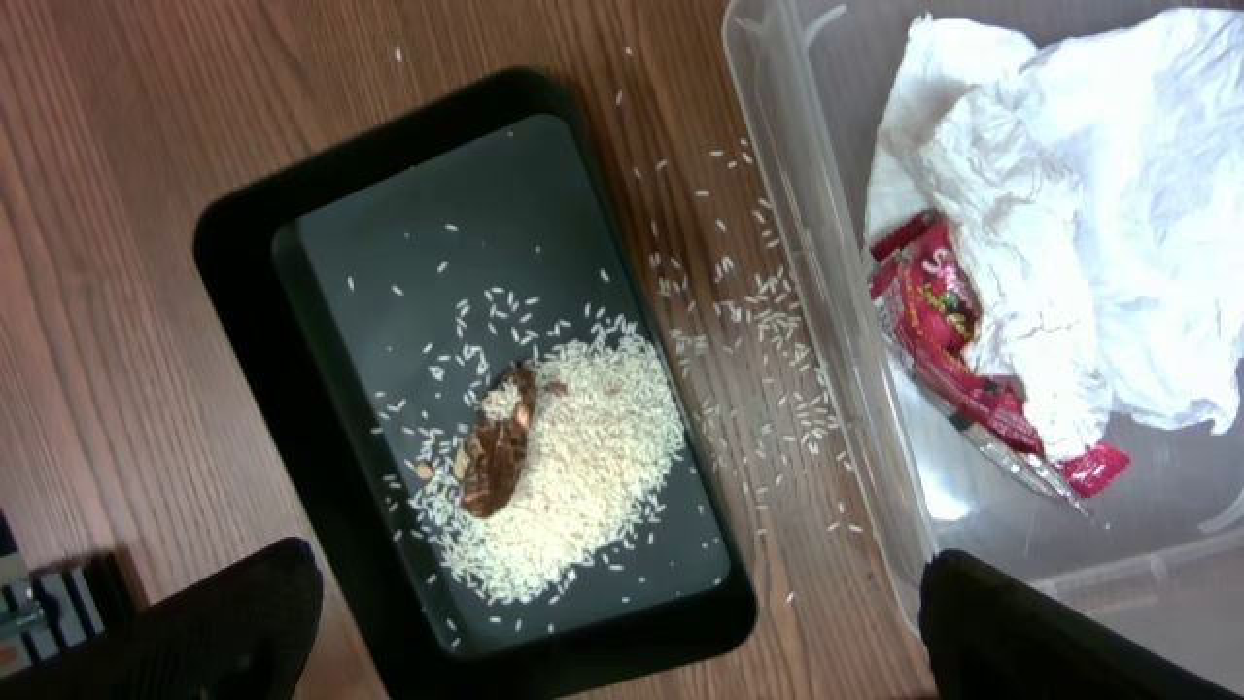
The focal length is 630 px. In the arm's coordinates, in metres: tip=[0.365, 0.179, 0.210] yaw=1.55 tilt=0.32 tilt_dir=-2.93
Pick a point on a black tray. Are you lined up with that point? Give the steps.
Black tray: pixel (481, 166)
Where the gripper would land: (657, 361)
Gap right in the image ≈ -0.084 m
Gap up in the image ≈ 0.090 m
Image right, in the arm's axes = (cos(yaw), sin(yaw)) = (cos(1.55), sin(1.55)) = (0.021, 1.000)
Image up, in the arm's axes = (-sin(yaw), cos(yaw)) = (-1.000, 0.021)
Move = gap right × image right + gap up × image up = -0.084 × (0.021, 1.000) + 0.090 × (-1.000, 0.021) = (-0.092, -0.082) m
Target = tip + move = (0.365, 0.179) + (-0.092, -0.082) = (0.273, 0.097) m
Length of the move = √((-0.092)² + (-0.082)²) = 0.123 m
Lined up (within 0.02 m)? 0.123 ≥ 0.02, so no
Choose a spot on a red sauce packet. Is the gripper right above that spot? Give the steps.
Red sauce packet: pixel (922, 292)
Where the gripper would land: (657, 361)
Gap right in the image ≈ 0.111 m
Gap up in the image ≈ 0.035 m
Image right, in the arm's axes = (cos(yaw), sin(yaw)) = (cos(1.55), sin(1.55)) = (0.021, 1.000)
Image up, in the arm's axes = (-sin(yaw), cos(yaw)) = (-1.000, 0.021)
Move = gap right × image right + gap up × image up = 0.111 × (0.021, 1.000) + 0.035 × (-1.000, 0.021) = (-0.033, 0.112) m
Target = tip + move = (0.365, 0.179) + (-0.033, 0.112) = (0.332, 0.291) m
Length of the move = √((-0.033)² + 0.112²) = 0.117 m
Lined up (within 0.02 m)? 0.117 ≥ 0.02, so no
